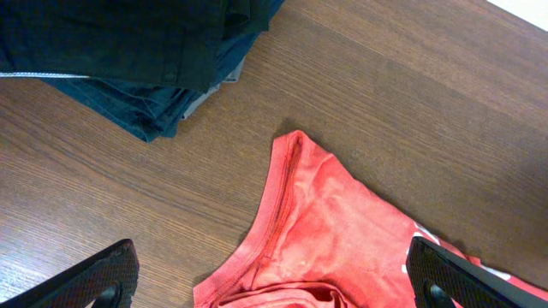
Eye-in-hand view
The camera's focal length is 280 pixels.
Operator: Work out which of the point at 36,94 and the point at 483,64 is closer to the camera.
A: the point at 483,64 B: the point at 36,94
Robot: B: the point at 36,94
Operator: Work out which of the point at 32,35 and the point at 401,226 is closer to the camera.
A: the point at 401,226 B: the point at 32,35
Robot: B: the point at 32,35
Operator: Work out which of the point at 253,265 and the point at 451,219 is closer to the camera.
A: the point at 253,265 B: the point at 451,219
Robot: A: the point at 253,265
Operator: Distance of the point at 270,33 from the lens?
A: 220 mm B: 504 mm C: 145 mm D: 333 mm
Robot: D: 333 mm
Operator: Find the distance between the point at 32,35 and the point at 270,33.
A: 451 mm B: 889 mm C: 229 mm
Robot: C: 229 mm
